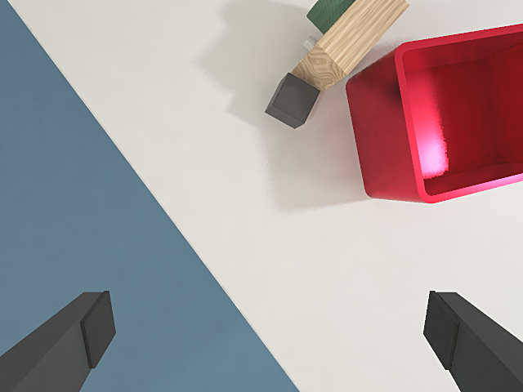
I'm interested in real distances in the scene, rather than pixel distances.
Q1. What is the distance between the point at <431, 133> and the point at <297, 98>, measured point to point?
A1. 16.0 centimetres

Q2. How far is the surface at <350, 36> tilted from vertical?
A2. 90 deg

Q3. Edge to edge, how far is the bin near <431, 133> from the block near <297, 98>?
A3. 4.0 centimetres

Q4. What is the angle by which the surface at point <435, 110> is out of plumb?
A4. 90 deg

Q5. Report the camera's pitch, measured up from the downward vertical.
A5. 11 deg

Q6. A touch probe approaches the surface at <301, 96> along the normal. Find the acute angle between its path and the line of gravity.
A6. 0 deg

